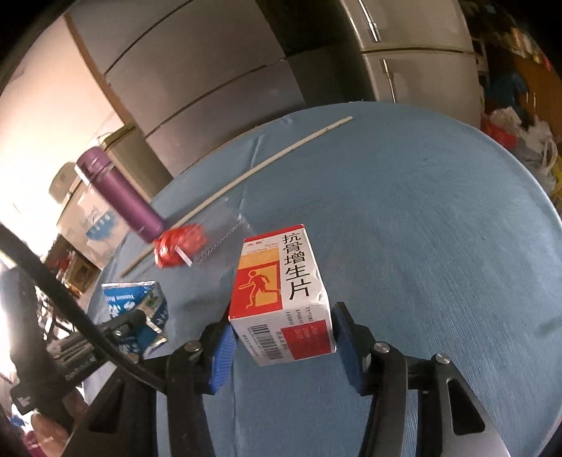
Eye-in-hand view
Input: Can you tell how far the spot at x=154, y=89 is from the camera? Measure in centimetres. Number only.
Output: 45.9
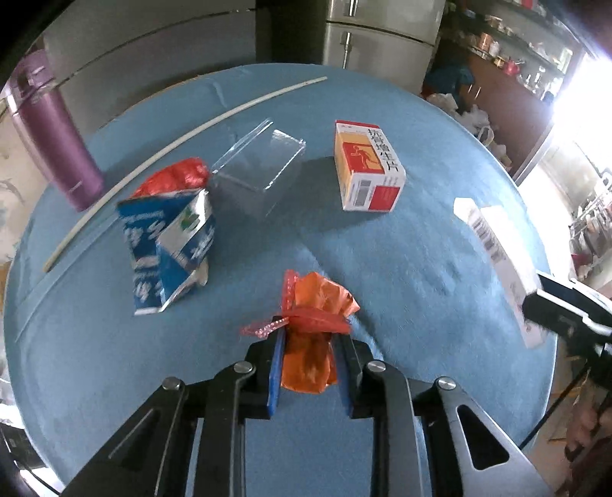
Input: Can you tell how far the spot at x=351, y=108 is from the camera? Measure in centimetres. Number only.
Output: 29.9
